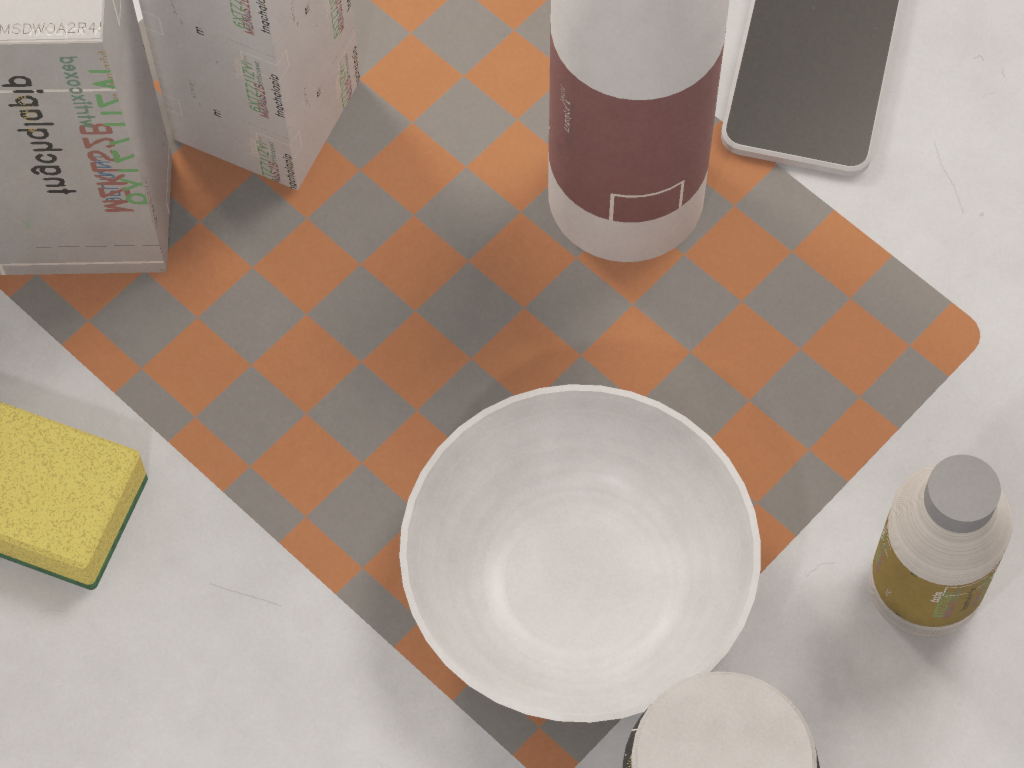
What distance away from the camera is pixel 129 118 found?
1.119 m

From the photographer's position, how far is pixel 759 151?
125.2 centimetres

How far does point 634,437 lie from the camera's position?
3.837 ft

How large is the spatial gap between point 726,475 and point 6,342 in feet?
1.143

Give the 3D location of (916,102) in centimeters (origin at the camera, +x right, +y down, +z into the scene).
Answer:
(20.0, -13.9, 127.2)

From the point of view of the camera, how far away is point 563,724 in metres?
1.139

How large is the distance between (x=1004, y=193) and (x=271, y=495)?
1.260 ft

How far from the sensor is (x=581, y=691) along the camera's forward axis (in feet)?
3.708

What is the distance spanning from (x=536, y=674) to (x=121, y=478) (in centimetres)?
20.6

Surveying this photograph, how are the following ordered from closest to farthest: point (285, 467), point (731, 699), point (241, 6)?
point (731, 699) → point (241, 6) → point (285, 467)

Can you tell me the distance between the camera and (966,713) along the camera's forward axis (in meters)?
1.141

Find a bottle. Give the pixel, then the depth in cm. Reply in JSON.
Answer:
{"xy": [940, 547], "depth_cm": 107.7}

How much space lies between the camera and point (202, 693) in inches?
45.15

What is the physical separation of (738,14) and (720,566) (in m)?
0.306

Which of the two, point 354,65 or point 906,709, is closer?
point 906,709

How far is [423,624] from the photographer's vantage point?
1.114m

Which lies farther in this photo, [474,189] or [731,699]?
[474,189]

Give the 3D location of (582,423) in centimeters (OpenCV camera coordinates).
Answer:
(3.2, 1.8, 117.1)
